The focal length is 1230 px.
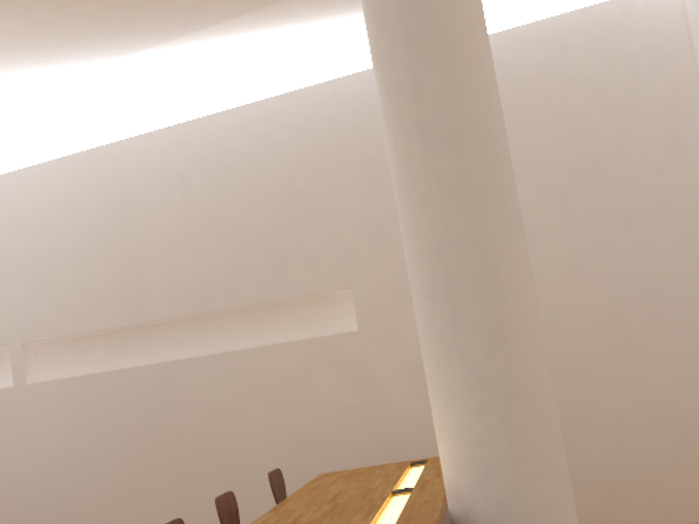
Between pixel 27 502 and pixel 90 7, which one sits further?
pixel 27 502

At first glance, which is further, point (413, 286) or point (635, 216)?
point (635, 216)

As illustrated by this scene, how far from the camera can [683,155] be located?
7325 millimetres

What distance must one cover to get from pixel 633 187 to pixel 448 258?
3438 millimetres

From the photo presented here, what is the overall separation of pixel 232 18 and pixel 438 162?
305cm

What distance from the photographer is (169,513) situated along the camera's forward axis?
7.47 m

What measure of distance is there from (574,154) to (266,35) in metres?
1.98

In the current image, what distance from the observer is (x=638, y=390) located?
23.8 ft

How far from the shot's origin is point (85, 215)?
7.67 metres

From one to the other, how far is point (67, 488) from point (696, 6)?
185 inches

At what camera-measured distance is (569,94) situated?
7421mm

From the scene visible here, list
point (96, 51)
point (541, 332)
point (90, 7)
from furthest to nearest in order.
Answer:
point (96, 51) → point (90, 7) → point (541, 332)

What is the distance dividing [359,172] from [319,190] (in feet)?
0.88

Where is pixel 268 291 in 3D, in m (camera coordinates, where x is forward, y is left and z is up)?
(7.51, 0.50, -0.18)

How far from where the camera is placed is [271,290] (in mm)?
7514

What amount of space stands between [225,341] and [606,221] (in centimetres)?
244

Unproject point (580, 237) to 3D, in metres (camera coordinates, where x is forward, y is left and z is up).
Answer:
(7.35, -1.36, 0.15)

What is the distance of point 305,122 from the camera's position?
24.8ft

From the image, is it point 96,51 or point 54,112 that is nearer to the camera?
point 96,51

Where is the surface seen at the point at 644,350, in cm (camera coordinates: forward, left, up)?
(726, -170, -51)

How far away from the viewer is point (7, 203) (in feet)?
25.4

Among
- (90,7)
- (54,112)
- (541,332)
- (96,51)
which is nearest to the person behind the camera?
(541,332)

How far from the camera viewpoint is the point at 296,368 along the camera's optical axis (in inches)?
294
